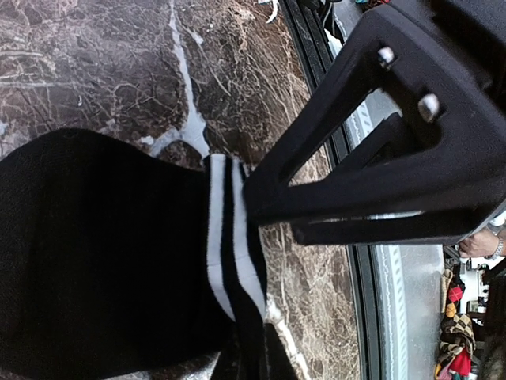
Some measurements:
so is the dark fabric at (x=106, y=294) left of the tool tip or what yes
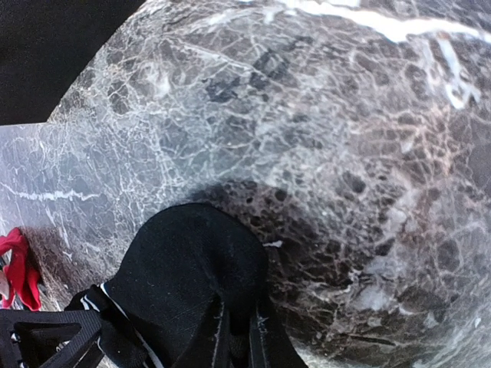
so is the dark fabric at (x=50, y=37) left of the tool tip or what yes
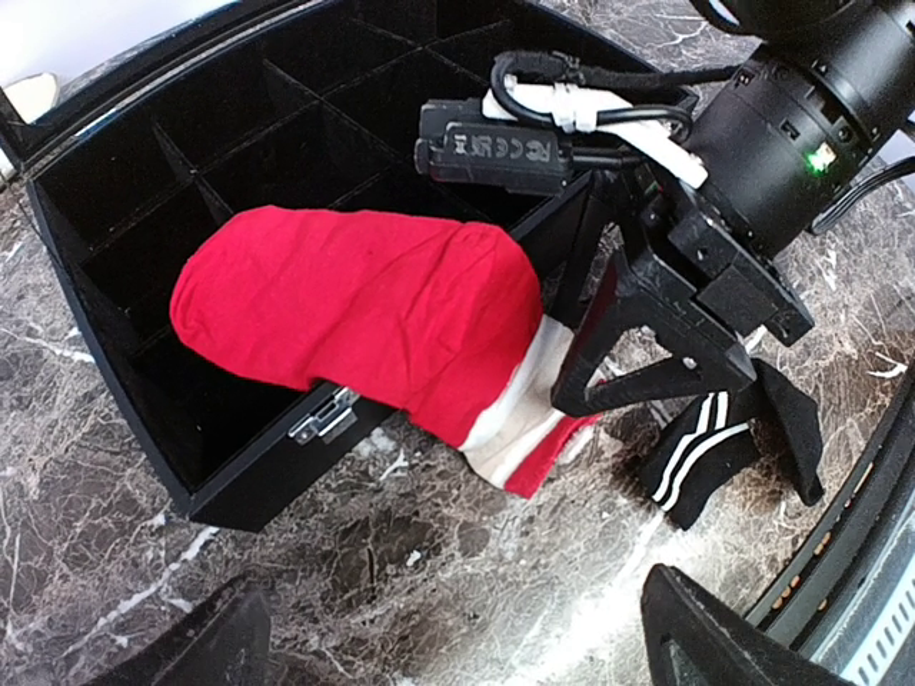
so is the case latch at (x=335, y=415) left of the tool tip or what yes
